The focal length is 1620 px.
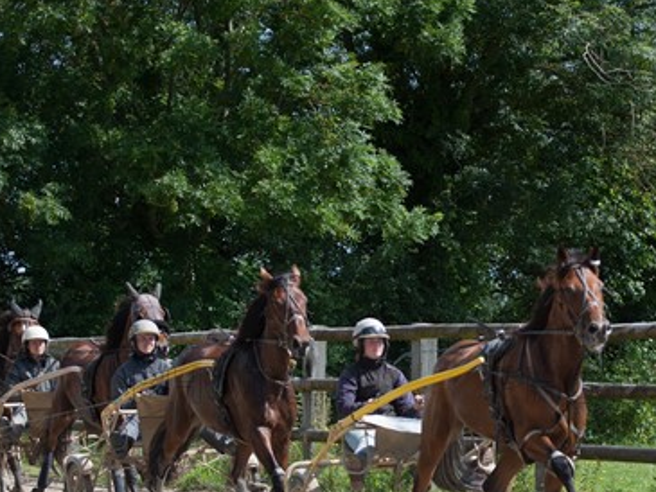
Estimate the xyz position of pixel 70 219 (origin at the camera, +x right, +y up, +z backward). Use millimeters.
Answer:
(-3902, 396, -24570)

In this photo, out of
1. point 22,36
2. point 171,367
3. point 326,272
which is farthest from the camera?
point 326,272

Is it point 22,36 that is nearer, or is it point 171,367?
point 171,367

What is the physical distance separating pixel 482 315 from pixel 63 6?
10182mm

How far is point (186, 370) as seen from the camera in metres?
13.6

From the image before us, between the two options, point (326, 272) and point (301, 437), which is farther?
point (326, 272)

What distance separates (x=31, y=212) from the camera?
2340cm

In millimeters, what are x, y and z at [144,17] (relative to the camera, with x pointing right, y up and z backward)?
(-2741, 3425, -24291)

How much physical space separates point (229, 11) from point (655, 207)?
9.42 metres

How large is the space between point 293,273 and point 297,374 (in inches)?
201

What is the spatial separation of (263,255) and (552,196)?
5.28m

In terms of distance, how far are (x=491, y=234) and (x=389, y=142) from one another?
2.54 metres

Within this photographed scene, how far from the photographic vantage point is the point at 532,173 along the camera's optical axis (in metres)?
29.4

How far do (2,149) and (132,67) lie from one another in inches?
94.2

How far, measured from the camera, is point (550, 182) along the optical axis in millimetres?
28949

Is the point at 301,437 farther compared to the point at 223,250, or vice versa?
the point at 223,250

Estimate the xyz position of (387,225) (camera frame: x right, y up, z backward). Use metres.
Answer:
(0.94, 0.33, -25.70)

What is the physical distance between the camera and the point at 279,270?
27.6 metres

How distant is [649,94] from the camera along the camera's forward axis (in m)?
27.1

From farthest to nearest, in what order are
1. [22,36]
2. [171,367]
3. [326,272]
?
[326,272]
[22,36]
[171,367]

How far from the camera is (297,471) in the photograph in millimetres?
11724

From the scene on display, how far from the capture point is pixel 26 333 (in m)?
16.9

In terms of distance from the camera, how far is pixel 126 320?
15.5m
